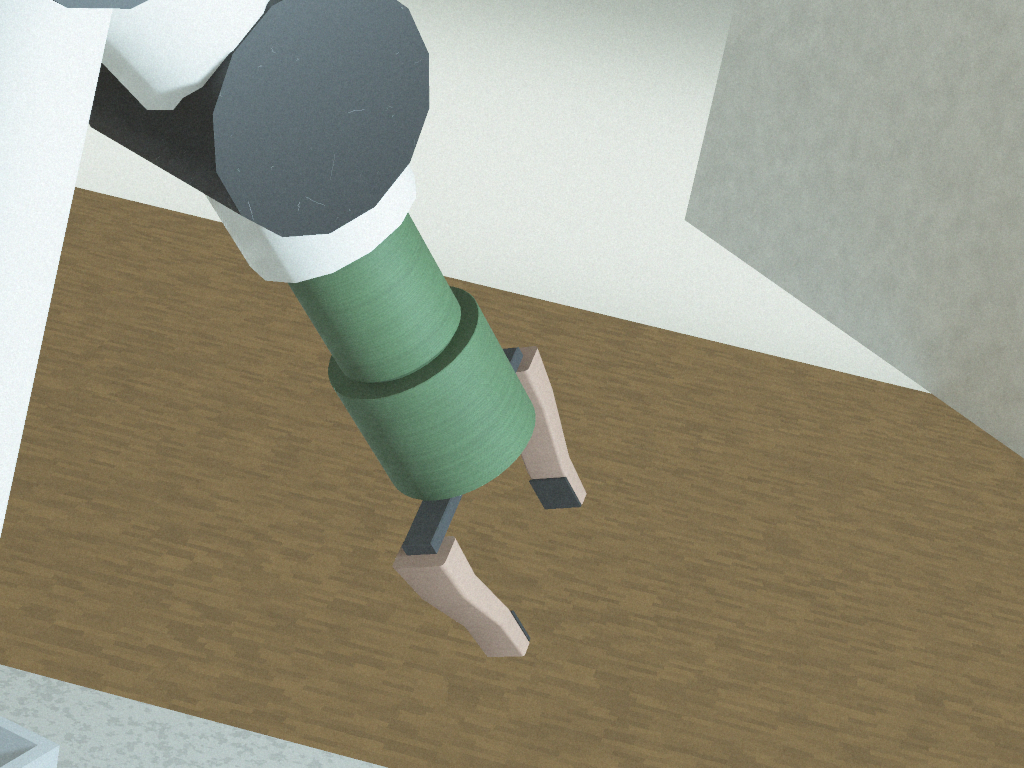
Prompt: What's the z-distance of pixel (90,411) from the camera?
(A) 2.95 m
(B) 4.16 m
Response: B

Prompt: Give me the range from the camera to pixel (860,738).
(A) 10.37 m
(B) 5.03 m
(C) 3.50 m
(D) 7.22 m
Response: C

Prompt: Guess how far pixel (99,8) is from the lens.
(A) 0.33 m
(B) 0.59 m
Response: B

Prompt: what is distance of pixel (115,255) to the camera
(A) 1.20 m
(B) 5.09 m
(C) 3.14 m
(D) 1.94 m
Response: B

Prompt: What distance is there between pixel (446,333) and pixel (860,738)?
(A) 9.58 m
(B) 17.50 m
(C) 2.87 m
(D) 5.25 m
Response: C

